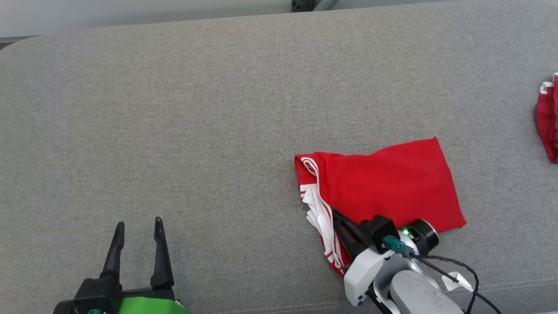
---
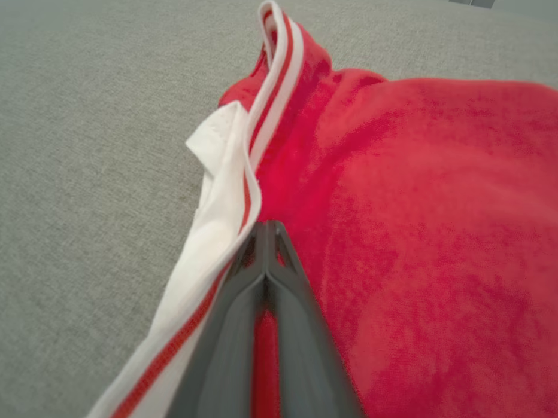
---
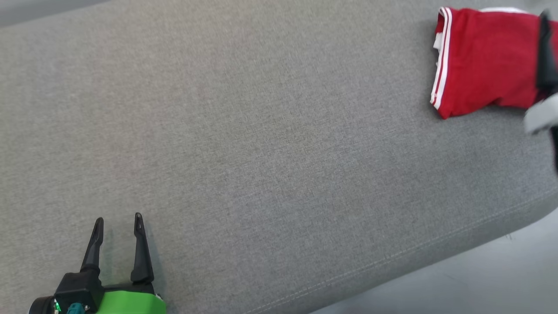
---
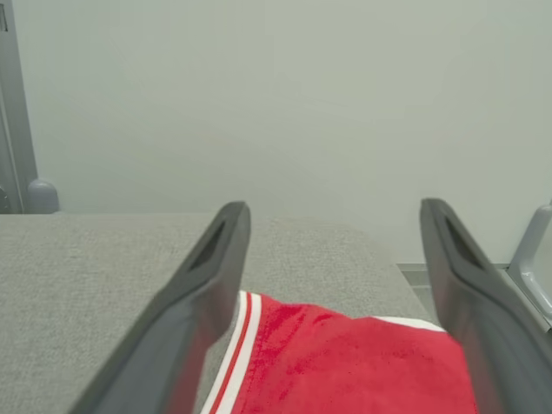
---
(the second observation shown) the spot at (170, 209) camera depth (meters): 0.13
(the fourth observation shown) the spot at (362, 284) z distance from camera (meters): 0.40
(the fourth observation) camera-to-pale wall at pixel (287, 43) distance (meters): 0.58
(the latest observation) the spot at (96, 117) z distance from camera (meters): 0.61
